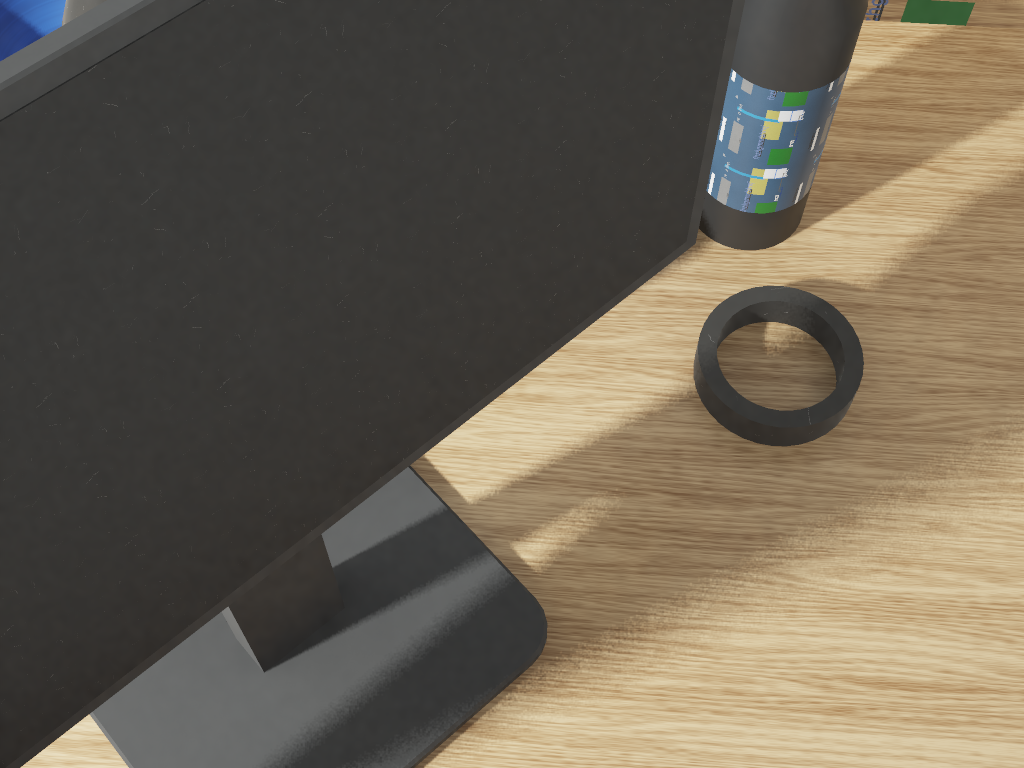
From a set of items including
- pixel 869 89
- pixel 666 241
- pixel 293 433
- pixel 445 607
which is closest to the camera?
pixel 293 433

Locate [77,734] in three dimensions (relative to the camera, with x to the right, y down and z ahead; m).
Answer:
(-0.231, 0.186, 0.711)

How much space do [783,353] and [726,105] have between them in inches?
6.27

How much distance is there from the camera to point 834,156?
0.90 metres

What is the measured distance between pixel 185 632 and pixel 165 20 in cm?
32.9

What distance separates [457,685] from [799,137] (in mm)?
364

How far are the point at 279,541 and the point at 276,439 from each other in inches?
3.25

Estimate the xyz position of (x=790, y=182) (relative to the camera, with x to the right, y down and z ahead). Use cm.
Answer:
(16.8, -12.1, 80.6)

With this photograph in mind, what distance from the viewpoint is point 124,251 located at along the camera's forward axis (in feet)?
1.26

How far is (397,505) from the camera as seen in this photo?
2.508ft

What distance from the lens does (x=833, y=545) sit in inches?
30.04

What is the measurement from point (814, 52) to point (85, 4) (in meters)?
0.38

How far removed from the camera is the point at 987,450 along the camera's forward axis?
2.600 feet

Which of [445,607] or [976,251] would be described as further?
[976,251]

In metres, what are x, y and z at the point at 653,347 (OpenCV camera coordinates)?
(0.088, -0.023, 0.828)

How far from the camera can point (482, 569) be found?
0.74m

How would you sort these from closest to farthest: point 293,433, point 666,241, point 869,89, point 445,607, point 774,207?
point 293,433, point 666,241, point 445,607, point 774,207, point 869,89

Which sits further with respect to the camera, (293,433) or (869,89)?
(869,89)

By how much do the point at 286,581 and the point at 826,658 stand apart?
0.30 meters

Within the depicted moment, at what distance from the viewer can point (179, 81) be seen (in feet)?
1.16

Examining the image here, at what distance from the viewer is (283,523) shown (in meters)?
0.58

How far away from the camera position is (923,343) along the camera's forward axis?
0.83 meters

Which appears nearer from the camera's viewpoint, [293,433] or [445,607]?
[293,433]
